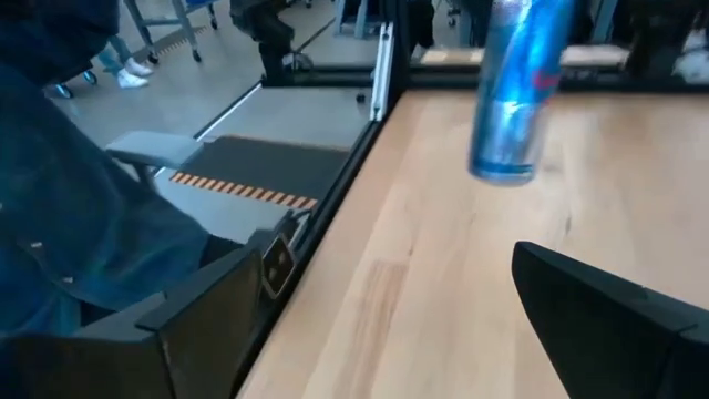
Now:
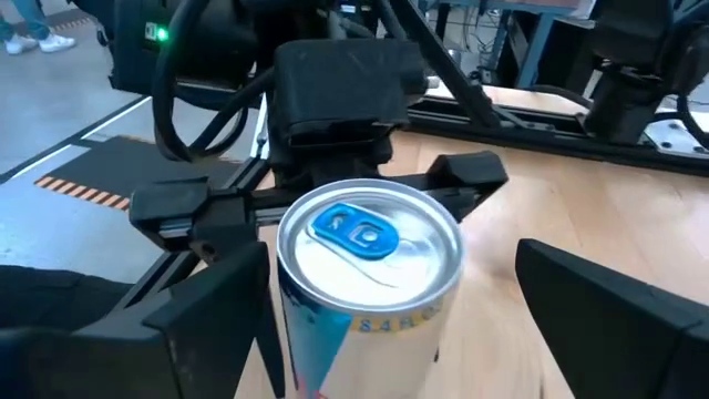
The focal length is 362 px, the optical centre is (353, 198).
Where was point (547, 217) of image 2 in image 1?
[586, 136]
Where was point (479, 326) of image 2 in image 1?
[532, 195]
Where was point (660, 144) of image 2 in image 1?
[690, 74]
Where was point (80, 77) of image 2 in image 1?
[186, 90]
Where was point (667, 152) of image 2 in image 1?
[693, 81]
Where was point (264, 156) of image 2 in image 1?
[378, 118]
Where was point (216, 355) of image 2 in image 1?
on the gripper
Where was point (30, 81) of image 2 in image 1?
[151, 99]
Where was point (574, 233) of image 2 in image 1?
[606, 144]
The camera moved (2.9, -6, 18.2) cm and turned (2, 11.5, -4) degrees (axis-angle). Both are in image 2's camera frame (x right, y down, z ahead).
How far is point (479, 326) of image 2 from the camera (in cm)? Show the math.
In image 1: (532, 195)
Lens distortion: small
With the camera's turn undone = (532, 195) rotated by (-2, -11.5, 4) degrees = (448, 217)
Parallax in y = 217 − 326 = -109 px
Pixels from centre = 217 − 198 = 19 px
Depth = (focal length × move down − pixels from centre × move ahead) ÷ parallax = (362 × (-6) − 19 × 18.2) ÷ (-109) = (-2172 − 345.8) ÷ (-109) = -2517.8 ÷ (-109) = 23.1 cm
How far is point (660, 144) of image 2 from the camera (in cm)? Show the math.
In image 1: (690, 74)
Lens distortion: small
With the camera's turn undone = (690, 74) rotated by (-2, -11.5, 4) degrees = (578, 122)
Parallax in x = 578 − 660 = -82 px
Pixels from centre = 578 − 353 = 225 px
Depth = (focal length × move right − pixels from centre × move ahead) ÷ parallax = (362 × 2.9 − 225 × 18.2) ÷ (-82) = (1049.8 − 4095) ÷ (-82) = -3045.2 ÷ (-82) = 37.1 cm
